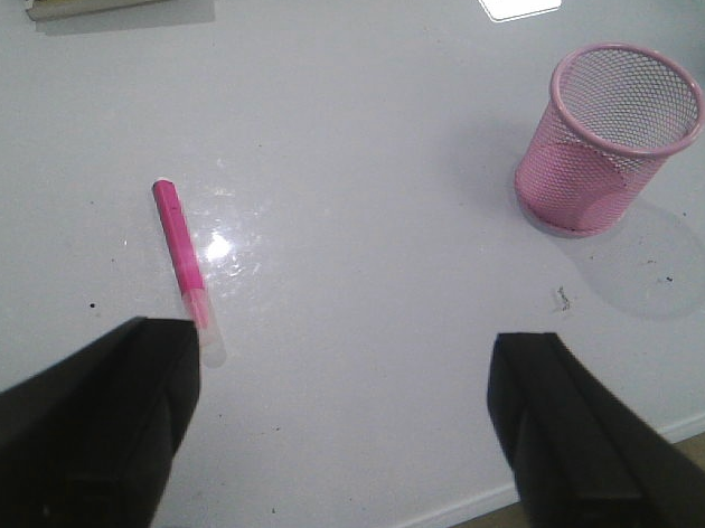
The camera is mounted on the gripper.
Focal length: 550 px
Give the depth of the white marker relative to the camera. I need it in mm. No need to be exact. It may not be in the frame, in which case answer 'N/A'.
N/A

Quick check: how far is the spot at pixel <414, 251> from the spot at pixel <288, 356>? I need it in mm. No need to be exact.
114 millimeters.

